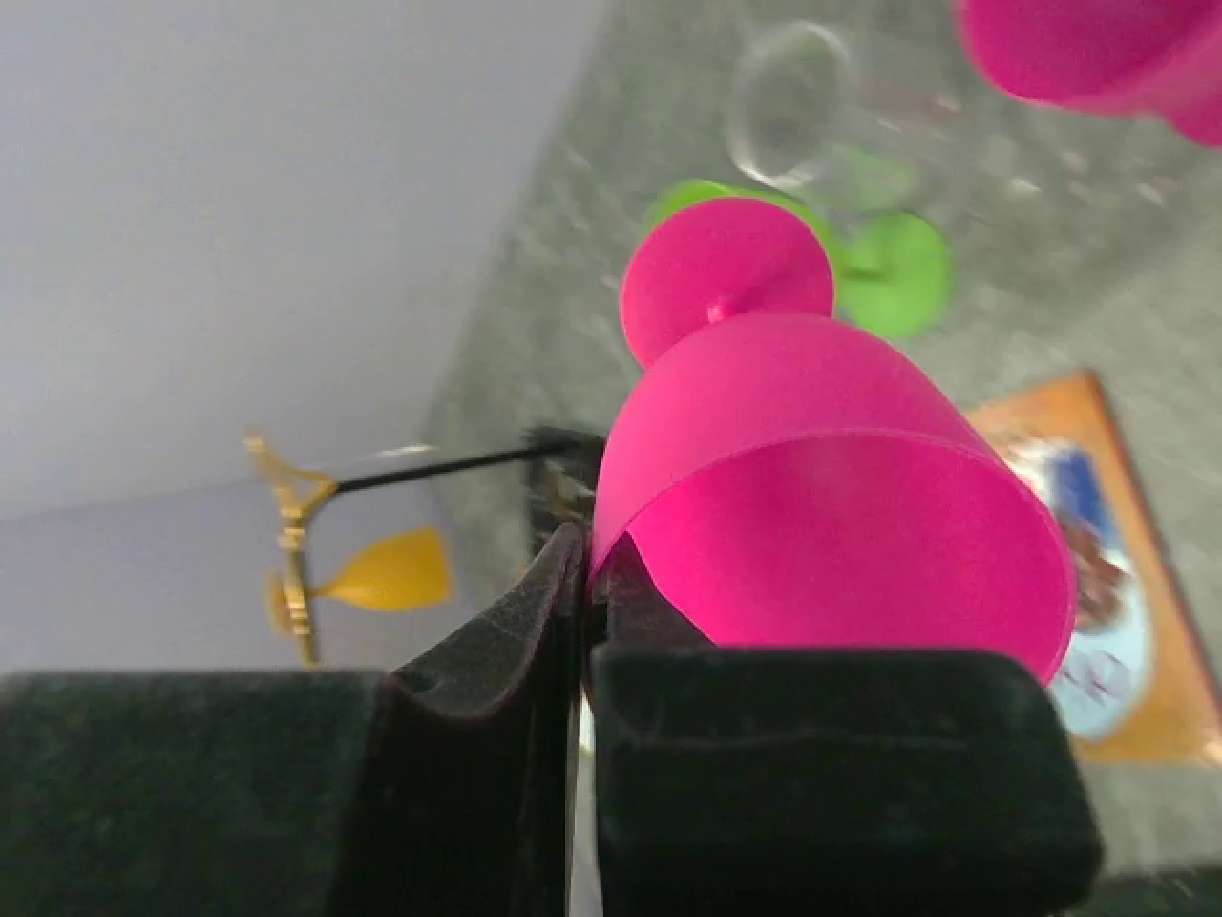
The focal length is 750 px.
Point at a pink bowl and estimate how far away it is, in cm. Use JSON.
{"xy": [1083, 56], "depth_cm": 26.6}
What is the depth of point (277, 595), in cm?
72.0
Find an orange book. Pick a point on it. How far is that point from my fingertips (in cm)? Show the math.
Where the fingertips would meet: at (609, 538), depth ≈ 14.9 cm
Orange book: at (1135, 696), depth ≈ 37.4 cm
Ahead = object depth - fingertip depth = 37.4 - 14.9 = 22.5 cm
Right of the fingertips ≈ 26.0 cm
Down from the fingertips ≈ 10.6 cm
Distance = √(ahead² + right² + down²) = √(22.5² + 26.0² + 10.6²) = 36.0 cm
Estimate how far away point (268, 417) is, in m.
0.911
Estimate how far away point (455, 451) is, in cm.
100.9
